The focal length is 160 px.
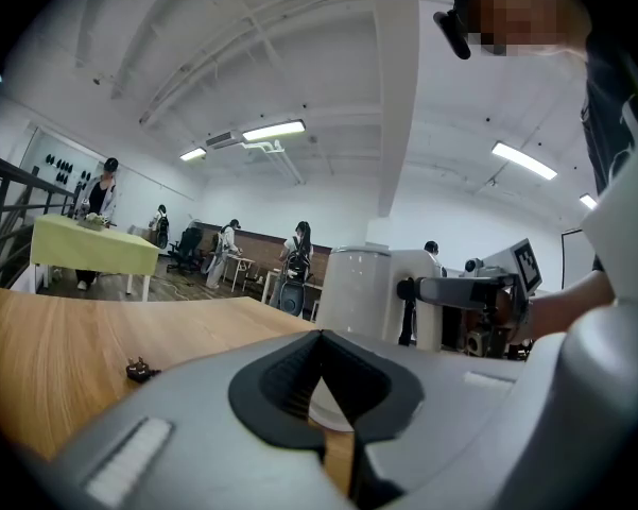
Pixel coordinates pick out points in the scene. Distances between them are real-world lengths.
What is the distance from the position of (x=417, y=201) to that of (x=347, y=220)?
1577 mm

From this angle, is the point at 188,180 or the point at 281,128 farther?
the point at 188,180

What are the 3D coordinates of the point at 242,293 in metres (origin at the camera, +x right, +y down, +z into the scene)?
(-1.734, 0.881, 3.401)

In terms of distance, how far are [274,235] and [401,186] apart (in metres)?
3.184

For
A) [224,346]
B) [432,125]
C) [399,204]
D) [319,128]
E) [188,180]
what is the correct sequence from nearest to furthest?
[224,346] → [432,125] → [319,128] → [399,204] → [188,180]

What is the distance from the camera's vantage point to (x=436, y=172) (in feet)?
8.488

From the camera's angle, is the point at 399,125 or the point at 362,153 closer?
the point at 399,125

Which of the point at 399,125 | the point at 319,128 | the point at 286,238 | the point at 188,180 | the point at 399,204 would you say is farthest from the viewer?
the point at 188,180

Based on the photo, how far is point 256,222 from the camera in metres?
4.122

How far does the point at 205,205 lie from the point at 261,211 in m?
2.725

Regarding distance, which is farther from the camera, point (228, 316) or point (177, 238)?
point (177, 238)

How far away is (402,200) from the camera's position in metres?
3.071

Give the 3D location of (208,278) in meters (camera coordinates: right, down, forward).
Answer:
(-2.464, 0.536, 3.171)

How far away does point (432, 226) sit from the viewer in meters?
2.850

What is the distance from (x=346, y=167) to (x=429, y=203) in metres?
2.012

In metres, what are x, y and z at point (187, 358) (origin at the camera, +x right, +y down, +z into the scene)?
(-0.286, 0.225, 0.255)

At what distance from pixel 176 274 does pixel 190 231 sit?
1.112 m

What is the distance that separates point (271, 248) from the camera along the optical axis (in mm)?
3870

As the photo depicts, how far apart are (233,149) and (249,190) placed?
1408mm

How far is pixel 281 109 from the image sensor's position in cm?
232.9

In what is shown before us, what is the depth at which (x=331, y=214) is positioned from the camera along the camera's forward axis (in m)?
3.551

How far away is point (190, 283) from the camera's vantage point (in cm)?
294.7

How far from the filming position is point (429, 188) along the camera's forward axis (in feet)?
9.562
